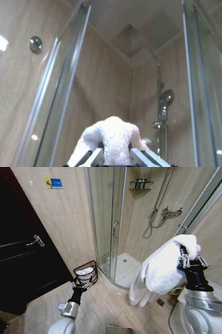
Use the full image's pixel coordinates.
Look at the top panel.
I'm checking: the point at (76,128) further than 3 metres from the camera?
no
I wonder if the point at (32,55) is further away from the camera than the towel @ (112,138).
yes
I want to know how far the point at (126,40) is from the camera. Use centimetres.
136.3
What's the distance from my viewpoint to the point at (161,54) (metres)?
1.645
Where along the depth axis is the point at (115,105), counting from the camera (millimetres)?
1551
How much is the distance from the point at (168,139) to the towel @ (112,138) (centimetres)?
113.0
